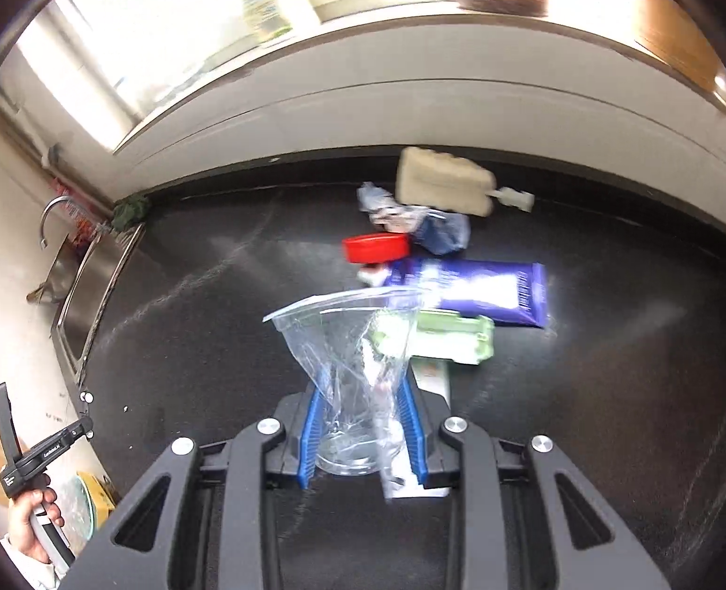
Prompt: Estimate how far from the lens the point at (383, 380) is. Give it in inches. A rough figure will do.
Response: About 4 inches.

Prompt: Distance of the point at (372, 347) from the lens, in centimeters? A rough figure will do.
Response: About 10 centimeters.

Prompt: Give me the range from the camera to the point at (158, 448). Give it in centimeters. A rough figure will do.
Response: About 24 centimeters.

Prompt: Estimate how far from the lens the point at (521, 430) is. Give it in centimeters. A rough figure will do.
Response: About 17 centimeters.

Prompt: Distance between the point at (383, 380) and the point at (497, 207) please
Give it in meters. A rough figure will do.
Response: About 0.22 meters.

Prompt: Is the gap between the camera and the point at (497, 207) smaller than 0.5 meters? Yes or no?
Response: Yes.

